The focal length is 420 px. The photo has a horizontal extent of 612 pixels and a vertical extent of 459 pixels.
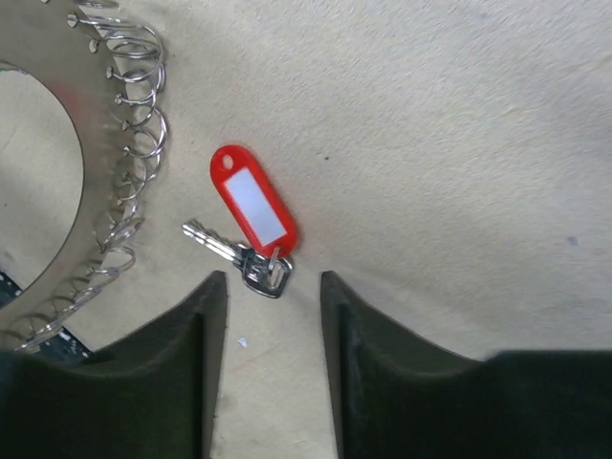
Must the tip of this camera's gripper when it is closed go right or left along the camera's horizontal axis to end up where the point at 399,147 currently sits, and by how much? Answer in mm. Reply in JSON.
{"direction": "right", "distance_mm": 42}

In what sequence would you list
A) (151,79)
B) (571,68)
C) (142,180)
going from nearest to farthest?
(571,68) < (151,79) < (142,180)

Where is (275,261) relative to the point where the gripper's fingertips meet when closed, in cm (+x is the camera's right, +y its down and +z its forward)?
(-0.1, -0.5, 1.7)

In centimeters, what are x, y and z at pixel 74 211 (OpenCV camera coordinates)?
(-11.9, -0.9, 20.6)

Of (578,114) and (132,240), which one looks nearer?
(578,114)

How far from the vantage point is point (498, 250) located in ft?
0.459

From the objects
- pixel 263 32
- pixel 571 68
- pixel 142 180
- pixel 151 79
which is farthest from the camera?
pixel 142 180

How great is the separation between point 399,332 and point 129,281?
164 mm

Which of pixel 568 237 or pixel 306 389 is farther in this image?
pixel 306 389

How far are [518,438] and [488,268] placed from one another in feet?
0.387

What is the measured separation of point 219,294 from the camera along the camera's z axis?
0.404ft

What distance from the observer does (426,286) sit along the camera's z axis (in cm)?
15.3

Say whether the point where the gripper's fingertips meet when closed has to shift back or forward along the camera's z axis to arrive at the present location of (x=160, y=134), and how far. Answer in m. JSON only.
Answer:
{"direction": "forward", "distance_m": 0.019}

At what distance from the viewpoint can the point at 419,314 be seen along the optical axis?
15.9 centimetres

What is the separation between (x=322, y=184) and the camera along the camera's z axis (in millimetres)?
152

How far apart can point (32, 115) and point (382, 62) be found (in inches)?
6.53

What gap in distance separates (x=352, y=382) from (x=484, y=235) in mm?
79

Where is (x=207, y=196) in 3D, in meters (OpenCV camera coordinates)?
(-0.042, -0.014, 0.172)

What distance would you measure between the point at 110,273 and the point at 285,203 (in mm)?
111

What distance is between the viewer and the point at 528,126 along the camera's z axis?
0.405 feet

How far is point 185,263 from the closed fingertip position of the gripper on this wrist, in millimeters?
62

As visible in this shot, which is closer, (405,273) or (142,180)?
(405,273)

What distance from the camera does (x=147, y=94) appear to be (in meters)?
0.163

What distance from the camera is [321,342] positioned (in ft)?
0.593

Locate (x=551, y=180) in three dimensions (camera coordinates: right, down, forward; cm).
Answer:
(7.2, -1.4, 12.7)

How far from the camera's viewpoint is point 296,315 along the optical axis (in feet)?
0.589

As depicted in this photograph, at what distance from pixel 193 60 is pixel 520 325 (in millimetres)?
150
